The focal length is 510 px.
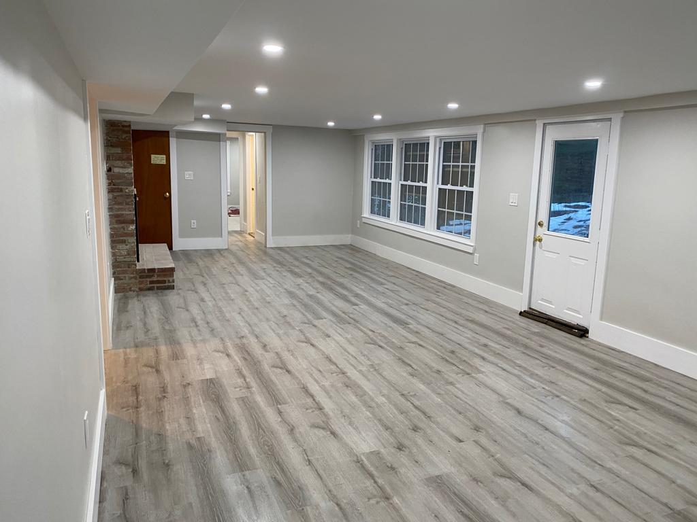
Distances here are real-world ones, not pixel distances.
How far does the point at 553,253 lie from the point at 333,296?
2.49 metres

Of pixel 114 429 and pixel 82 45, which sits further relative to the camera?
pixel 114 429

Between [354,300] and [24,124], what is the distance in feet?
16.4

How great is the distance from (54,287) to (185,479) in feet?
4.88

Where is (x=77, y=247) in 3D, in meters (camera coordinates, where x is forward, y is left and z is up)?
(2.15, 1.14, 0.06)

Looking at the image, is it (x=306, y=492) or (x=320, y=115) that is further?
(x=320, y=115)

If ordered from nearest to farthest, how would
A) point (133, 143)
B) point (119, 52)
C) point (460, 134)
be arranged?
point (119, 52) → point (460, 134) → point (133, 143)

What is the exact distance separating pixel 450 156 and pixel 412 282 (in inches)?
72.3

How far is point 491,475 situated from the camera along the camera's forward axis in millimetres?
2662

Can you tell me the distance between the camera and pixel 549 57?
2924mm

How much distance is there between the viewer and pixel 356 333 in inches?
189

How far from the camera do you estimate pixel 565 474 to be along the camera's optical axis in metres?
2.70

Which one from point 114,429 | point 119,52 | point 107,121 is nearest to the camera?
point 119,52

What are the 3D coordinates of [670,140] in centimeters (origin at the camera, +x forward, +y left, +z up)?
(415, -262, 98)

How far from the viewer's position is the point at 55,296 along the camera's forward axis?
1.45 m

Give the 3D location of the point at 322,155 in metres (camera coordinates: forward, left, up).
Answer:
(9.45, 0.49, 1.96)

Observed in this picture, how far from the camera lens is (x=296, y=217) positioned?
31.1 feet

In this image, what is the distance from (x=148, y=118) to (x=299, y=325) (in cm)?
263

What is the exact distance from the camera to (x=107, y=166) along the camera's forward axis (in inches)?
205

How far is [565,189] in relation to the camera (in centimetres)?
521

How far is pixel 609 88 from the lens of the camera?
3869mm

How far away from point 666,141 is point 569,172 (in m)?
1.05
